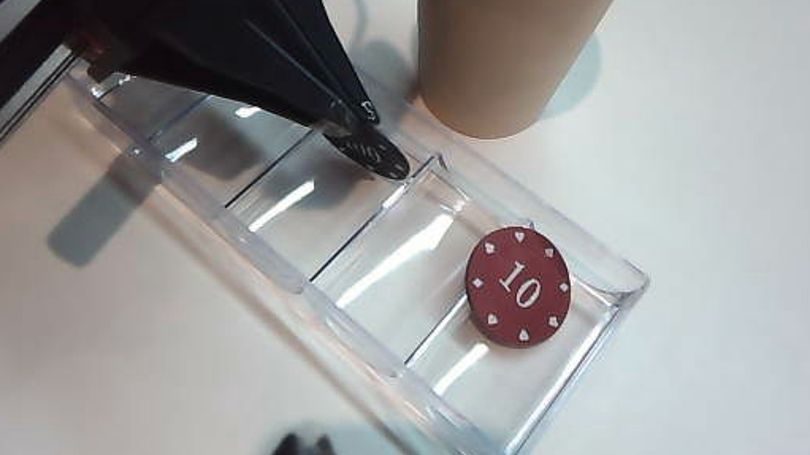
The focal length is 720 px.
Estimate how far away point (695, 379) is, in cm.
23.6
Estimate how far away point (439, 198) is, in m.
0.266
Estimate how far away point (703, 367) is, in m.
0.238
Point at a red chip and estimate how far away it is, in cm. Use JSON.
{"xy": [517, 273], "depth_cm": 23.6}
